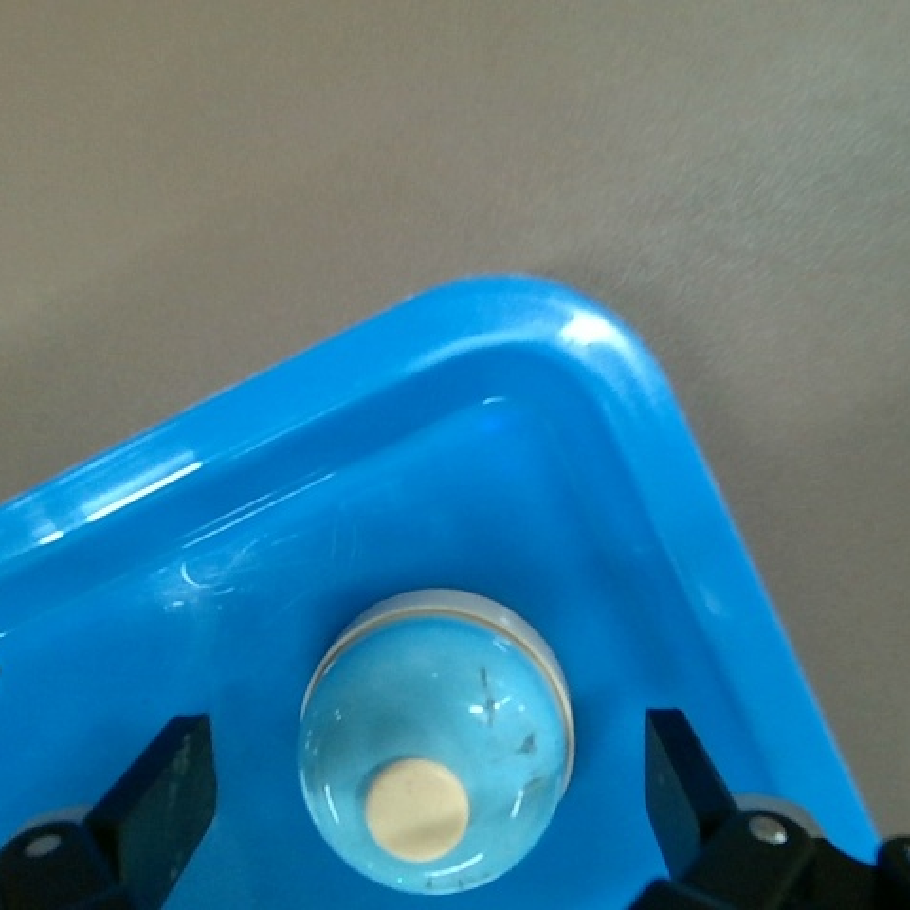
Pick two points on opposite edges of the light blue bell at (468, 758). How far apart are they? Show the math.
True span: about 6.2 cm
Opposite edges: (310, 679), (558, 803)
Span in the image = sqrt((558 - 310)^2 + (803 - 679)^2) = 277 px
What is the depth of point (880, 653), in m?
0.176
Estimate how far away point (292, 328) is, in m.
0.179
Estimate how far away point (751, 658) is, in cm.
14.6
